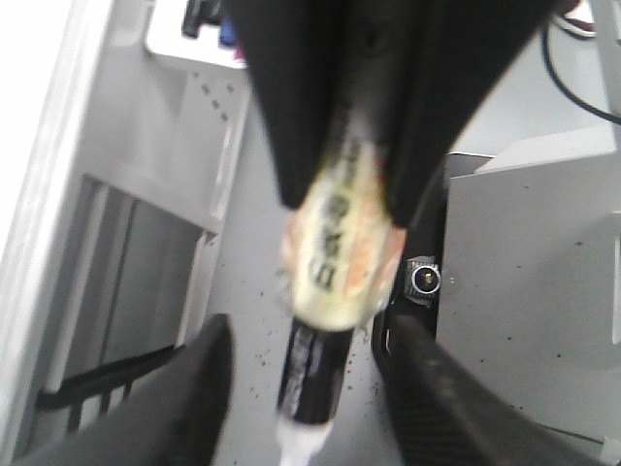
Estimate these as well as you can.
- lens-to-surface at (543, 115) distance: 1055 millimetres
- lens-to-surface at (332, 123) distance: 89 millimetres
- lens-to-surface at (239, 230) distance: 1046 millimetres
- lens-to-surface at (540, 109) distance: 1058 millimetres
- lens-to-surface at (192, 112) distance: 495 millimetres
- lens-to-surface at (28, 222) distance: 208 millimetres
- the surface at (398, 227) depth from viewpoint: 98 millimetres
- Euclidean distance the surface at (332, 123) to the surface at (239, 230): 972 millimetres
